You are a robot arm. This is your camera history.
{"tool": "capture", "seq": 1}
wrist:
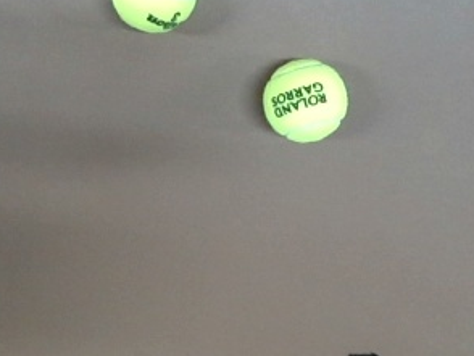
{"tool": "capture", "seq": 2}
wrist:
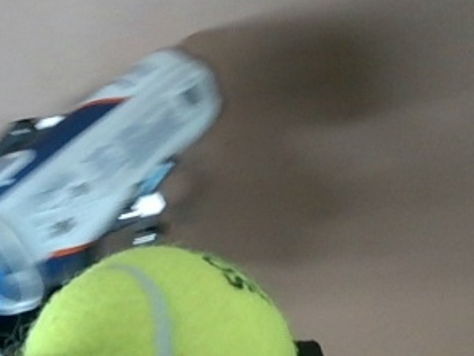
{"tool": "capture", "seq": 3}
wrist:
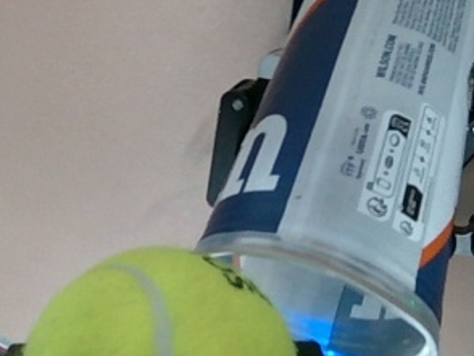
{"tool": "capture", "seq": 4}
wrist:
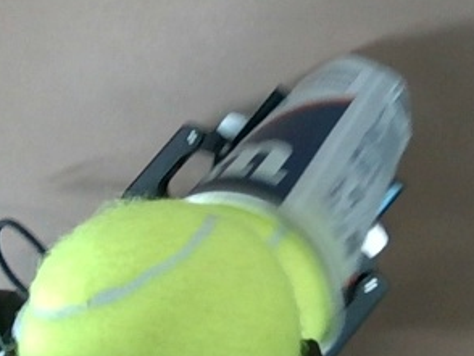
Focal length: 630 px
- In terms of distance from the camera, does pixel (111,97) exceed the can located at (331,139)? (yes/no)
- Yes
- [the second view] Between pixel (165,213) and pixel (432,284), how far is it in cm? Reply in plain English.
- I'd say 24 centimetres.
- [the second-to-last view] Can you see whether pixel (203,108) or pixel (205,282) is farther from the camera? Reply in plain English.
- Pixel (203,108) is farther.
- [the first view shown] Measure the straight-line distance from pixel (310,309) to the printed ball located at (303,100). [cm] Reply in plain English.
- That's roughly 23 centimetres.
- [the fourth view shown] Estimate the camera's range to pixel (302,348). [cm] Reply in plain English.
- Close to 15 centimetres.
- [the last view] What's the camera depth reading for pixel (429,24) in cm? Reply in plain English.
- The depth is 36 centimetres.
